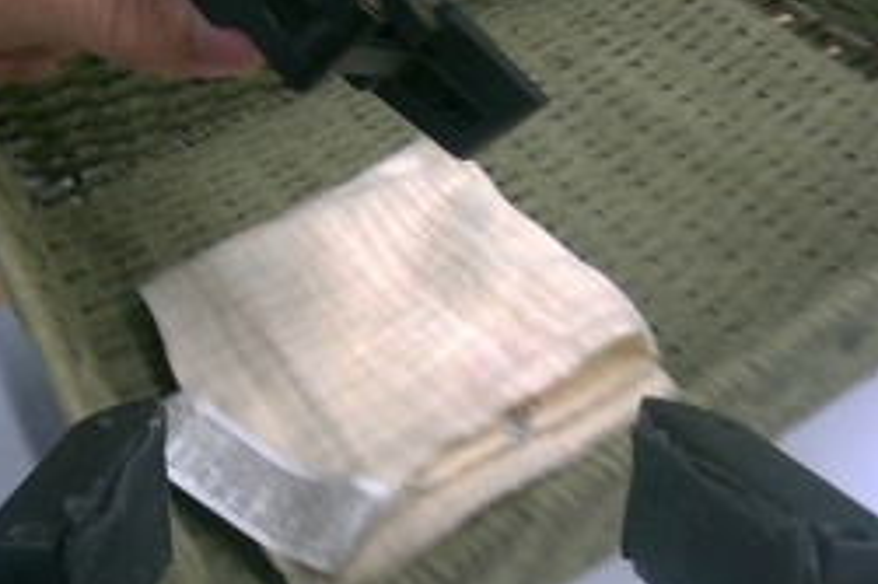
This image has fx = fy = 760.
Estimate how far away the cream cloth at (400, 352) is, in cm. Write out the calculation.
Physical size ≈ 12.2 cm
Opposite edges: (255, 433), (574, 258)
Apparent size = √((574 - 255)² + (433 - 258)²) = 364 px
Depth = focal length · physical size / apparent size = 760 · 12.2 / 364 = 25.5 cm
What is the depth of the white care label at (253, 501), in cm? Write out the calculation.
Physical size ≈ 2.7 cm
Opposite edges: (241, 529), (277, 453)
Apparent size = √((277 - 241)² + (529 - 453)²) = 84 px
Depth = focal length · physical size / apparent size = 760 · 2.7 / 84 = 24.4 cm
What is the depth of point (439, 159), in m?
0.300
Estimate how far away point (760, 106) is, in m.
0.336
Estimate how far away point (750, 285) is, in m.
0.290
